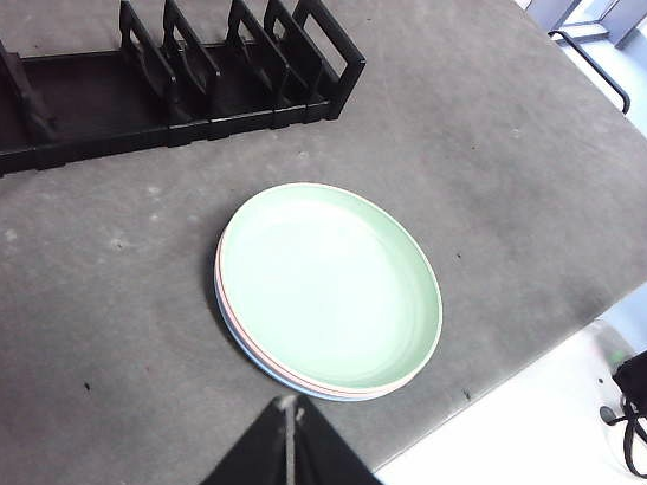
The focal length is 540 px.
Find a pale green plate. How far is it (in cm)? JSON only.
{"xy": [332, 290], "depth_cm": 48.8}
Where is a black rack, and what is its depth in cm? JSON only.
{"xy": [10, 112], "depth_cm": 46.9}
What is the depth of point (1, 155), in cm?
42.6
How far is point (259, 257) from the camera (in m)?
0.475
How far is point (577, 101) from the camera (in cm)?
85.5
